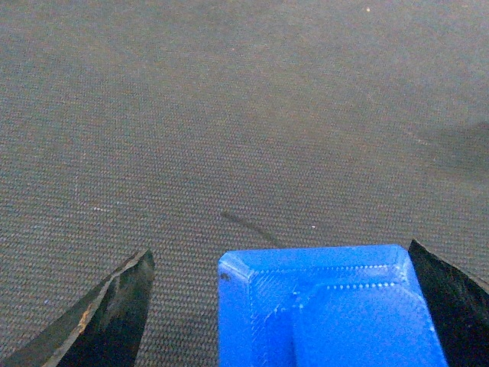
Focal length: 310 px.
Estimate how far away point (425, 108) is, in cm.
20.6
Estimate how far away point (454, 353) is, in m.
0.080
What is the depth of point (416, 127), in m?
0.194
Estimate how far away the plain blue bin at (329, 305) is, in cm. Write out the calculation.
Actual size ≈ 4.5 cm
Edges: (219, 305), (426, 305)
Size in the image = 426 - 219 = 207 px
Depth = focal length × actual size / size in the image = 310 × 4.5 / 207 = 6.7 cm
